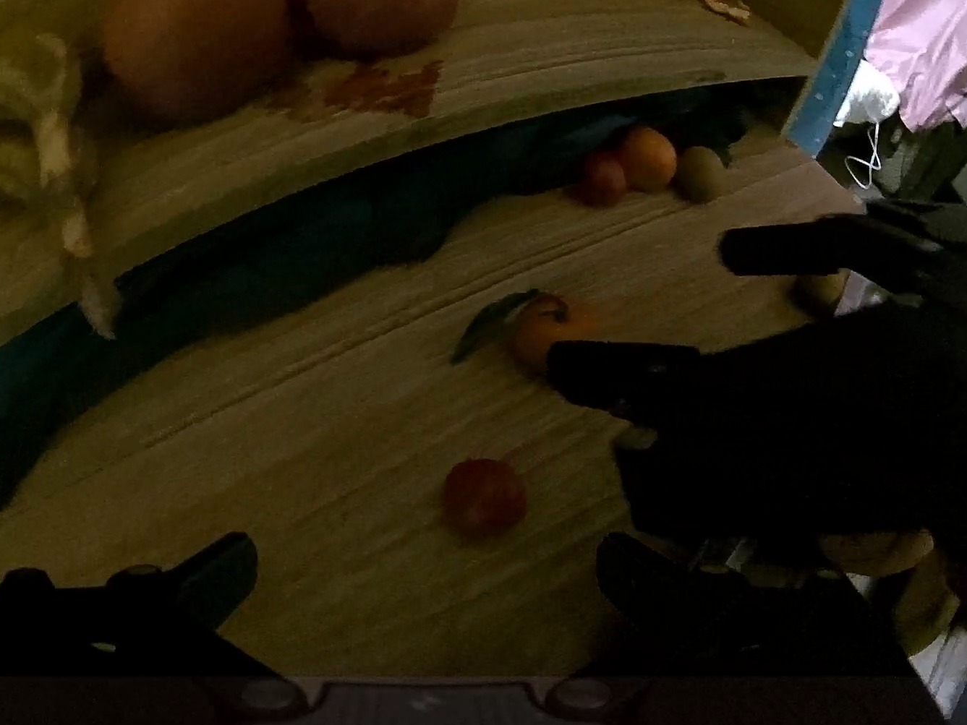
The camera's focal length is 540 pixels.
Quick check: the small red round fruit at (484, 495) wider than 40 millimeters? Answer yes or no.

No

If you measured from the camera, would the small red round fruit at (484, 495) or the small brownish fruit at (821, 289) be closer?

The small red round fruit

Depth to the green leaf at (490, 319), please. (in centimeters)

20.1 centimeters

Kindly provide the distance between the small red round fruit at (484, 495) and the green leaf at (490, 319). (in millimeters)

71 millimeters

